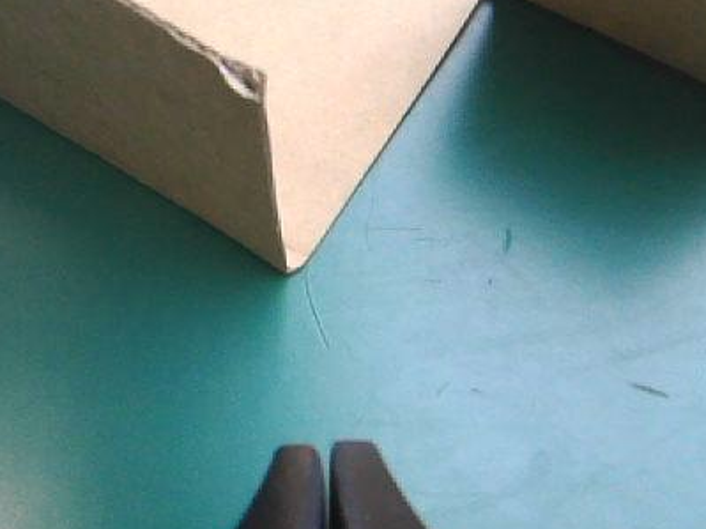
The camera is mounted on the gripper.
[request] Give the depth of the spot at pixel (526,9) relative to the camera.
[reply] 10 in from the camera.
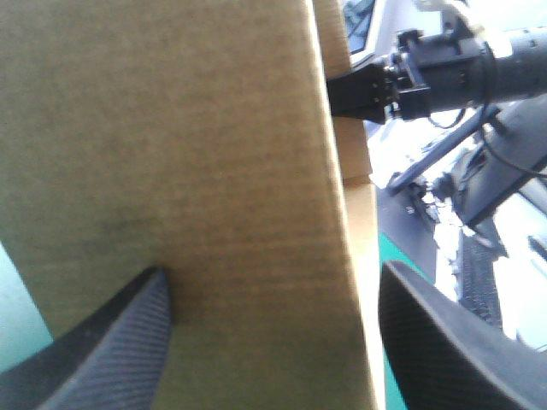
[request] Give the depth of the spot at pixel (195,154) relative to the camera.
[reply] 4 in from the camera.
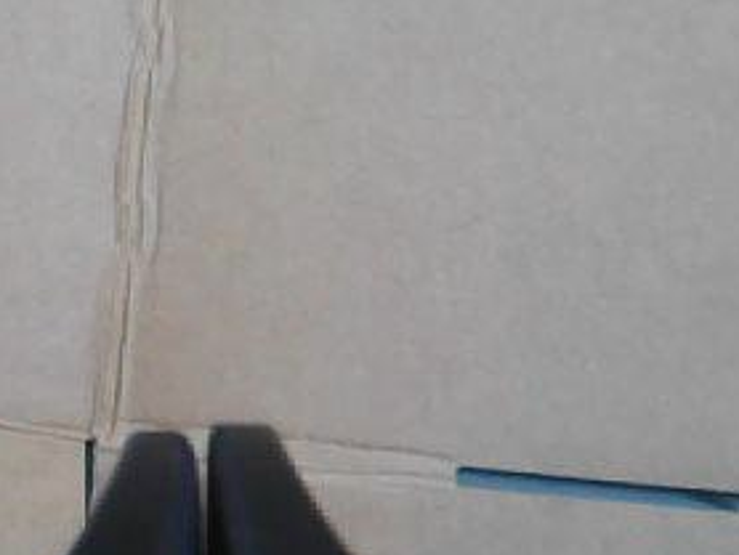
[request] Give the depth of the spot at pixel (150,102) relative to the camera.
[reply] 9 in from the camera.
